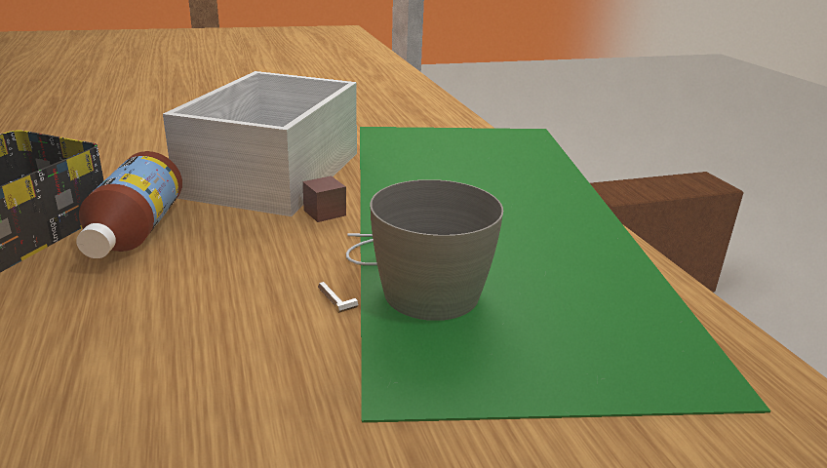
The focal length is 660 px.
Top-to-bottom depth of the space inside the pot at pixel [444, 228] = 8.6 centimetres
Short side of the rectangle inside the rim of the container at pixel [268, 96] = 13.3 centimetres
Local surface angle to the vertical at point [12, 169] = 0 deg
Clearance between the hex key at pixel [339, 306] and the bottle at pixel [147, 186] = 18.5 centimetres
